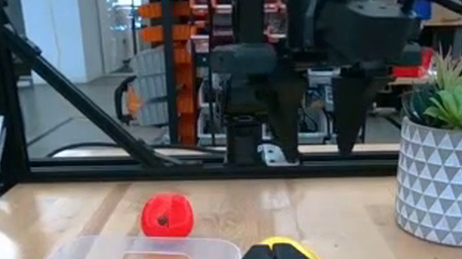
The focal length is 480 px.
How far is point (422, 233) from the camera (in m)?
0.524
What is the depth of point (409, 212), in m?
0.534
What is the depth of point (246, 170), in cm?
74.4
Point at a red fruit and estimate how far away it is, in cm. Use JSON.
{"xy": [166, 213], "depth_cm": 52.4}
